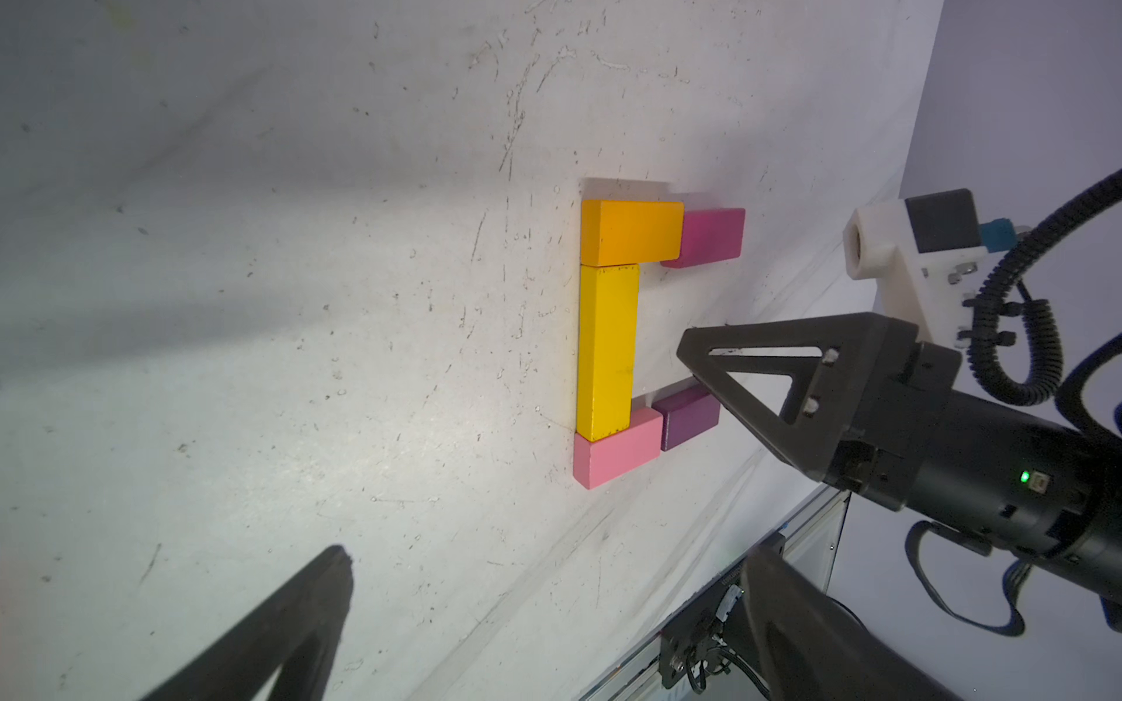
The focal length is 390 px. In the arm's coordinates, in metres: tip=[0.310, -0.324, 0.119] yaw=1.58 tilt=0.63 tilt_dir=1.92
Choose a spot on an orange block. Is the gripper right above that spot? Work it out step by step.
Orange block: at (632, 233)
Going straight down, the gripper lands at: (423, 415)
Gap right in the image ≈ 0.106 m
Gap up in the image ≈ 0.072 m
Image right, in the arm's axes = (cos(yaw), sin(yaw)) = (cos(1.58), sin(1.58)) = (-0.009, 1.000)
Image up, in the arm's axes = (-sin(yaw), cos(yaw)) = (-1.000, -0.009)
Move = gap right × image right + gap up × image up = 0.106 × (-0.009, 1.000) + 0.072 × (-1.000, -0.009) = (-0.073, 0.105) m
New position = tip + move = (0.310, -0.324) + (-0.073, 0.105) = (0.237, -0.219) m
Length of the move = √((-0.073)² + 0.105²) = 0.128 m
Lined up (within 0.02 m)? 0.128 ≥ 0.02, so no
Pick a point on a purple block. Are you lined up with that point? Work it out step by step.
Purple block: at (689, 416)
Going straight down, the gripper lands at: (423, 415)
Gap right in the image ≈ 0.174 m
Gap up in the image ≈ -0.043 m
Image right, in the arm's axes = (cos(yaw), sin(yaw)) = (cos(1.58), sin(1.58)) = (-0.009, 1.000)
Image up, in the arm's axes = (-sin(yaw), cos(yaw)) = (-1.000, -0.009)
Move = gap right × image right + gap up × image up = 0.174 × (-0.009, 1.000) + (-0.043) × (-1.000, -0.009) = (0.041, 0.174) m
New position = tip + move = (0.310, -0.324) + (0.041, 0.174) = (0.351, -0.150) m
Length of the move = √(0.041² + 0.174²) = 0.179 m
Lined up (within 0.02 m)? 0.179 ≥ 0.02, so no
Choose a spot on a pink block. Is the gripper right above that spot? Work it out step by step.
Pink block: at (617, 452)
Going straight down, the gripper lands at: (423, 415)
Gap right in the image ≈ 0.106 m
Gap up in the image ≈ -0.046 m
Image right, in the arm's axes = (cos(yaw), sin(yaw)) = (cos(1.58), sin(1.58)) = (-0.009, 1.000)
Image up, in the arm's axes = (-sin(yaw), cos(yaw)) = (-1.000, -0.009)
Move = gap right × image right + gap up × image up = 0.106 × (-0.009, 1.000) + (-0.046) × (-1.000, -0.009) = (0.045, 0.106) m
New position = tip + move = (0.310, -0.324) + (0.045, 0.106) = (0.355, -0.218) m
Length of the move = √(0.045² + 0.106²) = 0.115 m
Lined up (within 0.02 m)? 0.115 ≥ 0.02, so no
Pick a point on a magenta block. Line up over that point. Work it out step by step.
Magenta block: at (710, 238)
Going straight down, the gripper lands at: (423, 415)
Gap right in the image ≈ 0.172 m
Gap up in the image ≈ 0.068 m
Image right, in the arm's axes = (cos(yaw), sin(yaw)) = (cos(1.58), sin(1.58)) = (-0.009, 1.000)
Image up, in the arm's axes = (-sin(yaw), cos(yaw)) = (-1.000, -0.009)
Move = gap right × image right + gap up × image up = 0.172 × (-0.009, 1.000) + 0.068 × (-1.000, -0.009) = (-0.070, 0.171) m
New position = tip + move = (0.310, -0.324) + (-0.070, 0.171) = (0.240, -0.153) m
Length of the move = √((-0.070)² + 0.171²) = 0.185 m
Lined up already (within 0.02 m)? 0.185 ≥ 0.02, so no
